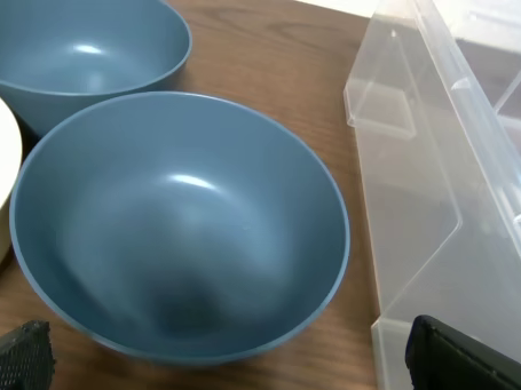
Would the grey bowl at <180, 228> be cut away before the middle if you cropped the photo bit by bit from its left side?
yes
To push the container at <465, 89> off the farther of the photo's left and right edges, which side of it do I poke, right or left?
right
